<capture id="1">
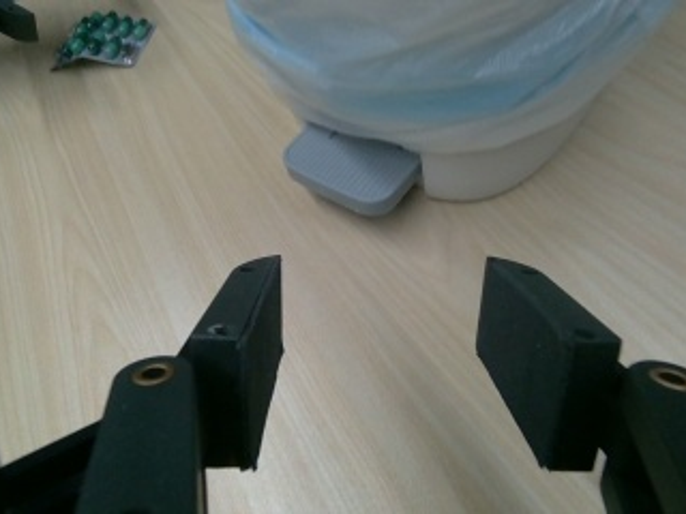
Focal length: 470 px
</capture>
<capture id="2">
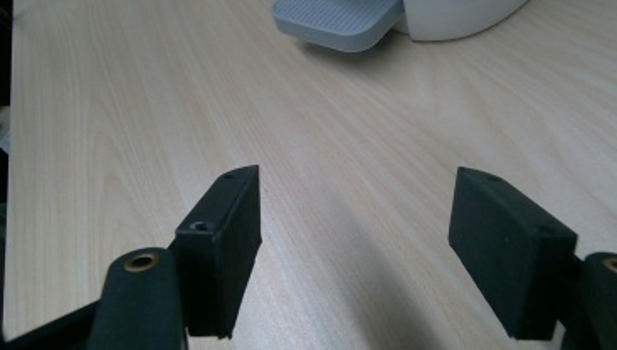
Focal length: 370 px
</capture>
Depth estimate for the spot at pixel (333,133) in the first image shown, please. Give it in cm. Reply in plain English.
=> Around 24.6 centimeters.
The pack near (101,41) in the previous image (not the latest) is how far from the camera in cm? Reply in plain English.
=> 36.6 centimeters.
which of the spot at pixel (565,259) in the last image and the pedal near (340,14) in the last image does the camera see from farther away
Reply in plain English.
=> The farther one is the pedal near (340,14) in the last image.
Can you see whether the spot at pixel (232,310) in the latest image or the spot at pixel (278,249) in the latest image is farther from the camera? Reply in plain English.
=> Looks like the spot at pixel (278,249) in the latest image.
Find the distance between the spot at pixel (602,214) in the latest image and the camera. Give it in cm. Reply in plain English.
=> Approximately 12.6 centimeters.
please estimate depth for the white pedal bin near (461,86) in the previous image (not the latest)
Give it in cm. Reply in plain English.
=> Maybe 16.5 centimeters.
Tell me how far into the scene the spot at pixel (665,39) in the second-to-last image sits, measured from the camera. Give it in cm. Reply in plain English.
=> 28.0 centimeters, roughly.
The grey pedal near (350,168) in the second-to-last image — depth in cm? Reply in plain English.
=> About 23.1 centimeters.
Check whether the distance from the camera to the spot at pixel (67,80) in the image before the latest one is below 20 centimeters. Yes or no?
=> no
